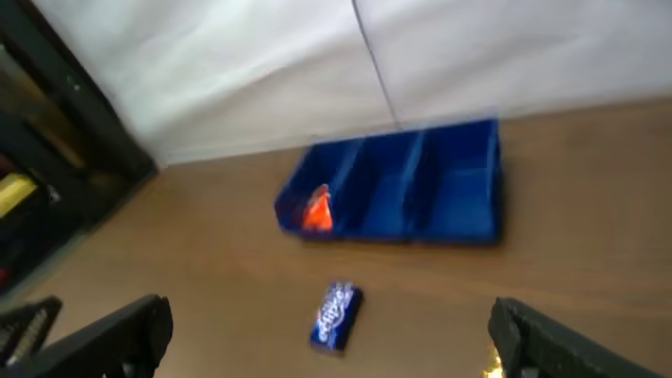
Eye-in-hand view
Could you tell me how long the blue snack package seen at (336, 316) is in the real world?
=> 3.2 inches.
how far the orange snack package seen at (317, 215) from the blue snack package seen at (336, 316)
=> 6.9 inches.
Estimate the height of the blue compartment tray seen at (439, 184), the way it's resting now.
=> 3.3 inches.
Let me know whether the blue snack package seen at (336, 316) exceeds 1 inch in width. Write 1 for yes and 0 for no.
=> 1
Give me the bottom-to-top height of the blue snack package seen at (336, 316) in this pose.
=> 1.1 inches.
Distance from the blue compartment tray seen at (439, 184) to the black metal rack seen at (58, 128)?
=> 41.8 inches.
